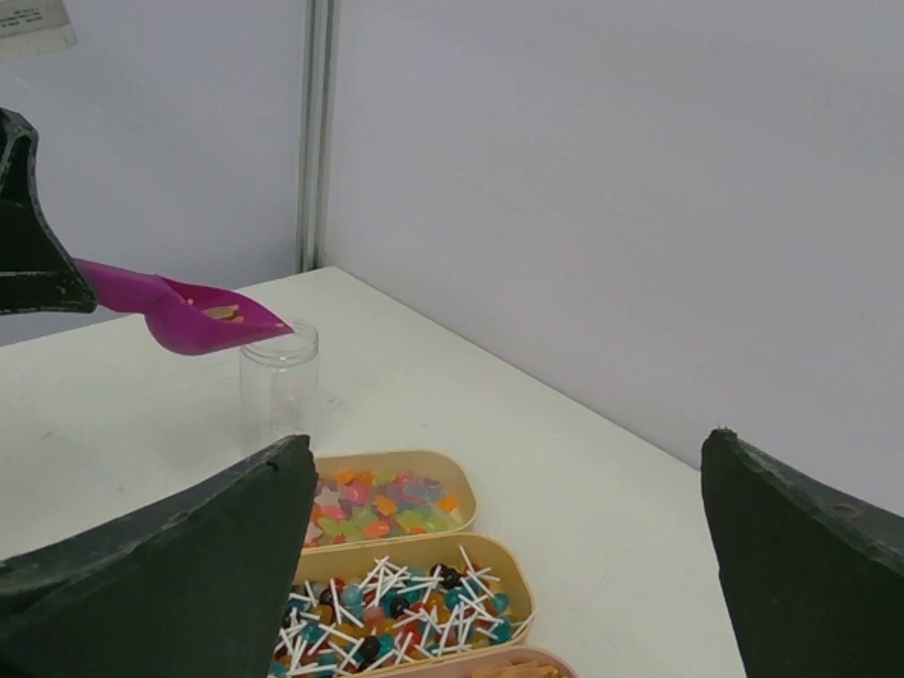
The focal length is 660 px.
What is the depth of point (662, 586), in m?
0.556
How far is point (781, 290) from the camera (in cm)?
60.5
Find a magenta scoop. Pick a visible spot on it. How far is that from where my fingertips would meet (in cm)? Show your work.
Where the fingertips would meet: pixel (506, 448), depth ≈ 14.9 cm
Magenta scoop: pixel (205, 319), depth ≈ 43.7 cm
Ahead = object depth − fingertip depth = 43.7 − 14.9 = 28.8 cm
Right of the fingertips ≈ -20.4 cm
Down from the fingertips ≈ -5.2 cm
Distance = √(ahead² + right² + down²) = √(28.8² + (-20.4)² + (-5.2)²) = 35.7 cm
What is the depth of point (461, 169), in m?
0.781
